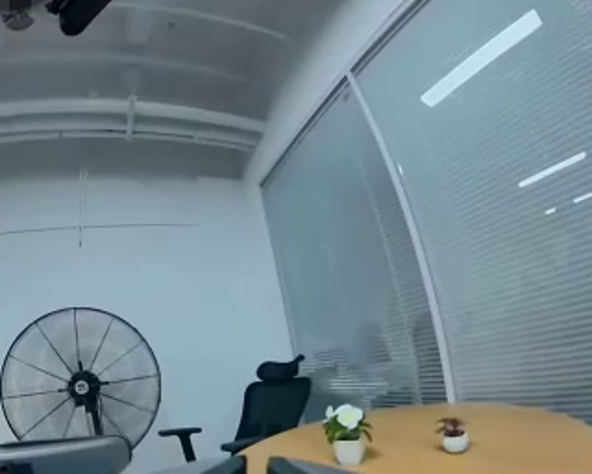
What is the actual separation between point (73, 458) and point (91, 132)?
7.389 ft

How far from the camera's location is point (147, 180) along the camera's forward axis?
84.33 inches

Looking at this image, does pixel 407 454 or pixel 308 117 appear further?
pixel 308 117

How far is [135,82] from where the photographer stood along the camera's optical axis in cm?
223.4

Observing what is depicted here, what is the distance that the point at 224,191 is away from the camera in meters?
2.426

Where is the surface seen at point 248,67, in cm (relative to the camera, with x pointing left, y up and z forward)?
(39.9, 160.0, 255.7)

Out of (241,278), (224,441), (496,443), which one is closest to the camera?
(496,443)

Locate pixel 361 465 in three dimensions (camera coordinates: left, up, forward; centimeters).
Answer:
(-17.8, -53.5, 52.1)

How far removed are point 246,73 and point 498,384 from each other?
285.2cm

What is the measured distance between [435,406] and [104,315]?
155.8 centimetres

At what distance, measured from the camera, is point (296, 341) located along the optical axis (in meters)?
1.816

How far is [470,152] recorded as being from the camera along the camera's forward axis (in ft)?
3.276

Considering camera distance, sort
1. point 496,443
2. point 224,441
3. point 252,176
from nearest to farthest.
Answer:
point 496,443, point 224,441, point 252,176

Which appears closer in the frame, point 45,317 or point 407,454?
point 407,454

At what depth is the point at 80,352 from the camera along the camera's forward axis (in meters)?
1.032

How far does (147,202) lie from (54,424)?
166.3cm

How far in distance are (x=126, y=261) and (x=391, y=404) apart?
1872 millimetres

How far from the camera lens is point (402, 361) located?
114.1 cm

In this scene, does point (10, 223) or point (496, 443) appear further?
point (10, 223)

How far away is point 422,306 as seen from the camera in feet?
3.635

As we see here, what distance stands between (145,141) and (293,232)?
1.594 metres

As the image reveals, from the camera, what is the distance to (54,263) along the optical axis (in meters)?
1.503

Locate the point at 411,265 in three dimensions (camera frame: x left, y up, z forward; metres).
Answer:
(-0.497, -0.107, 1.177)
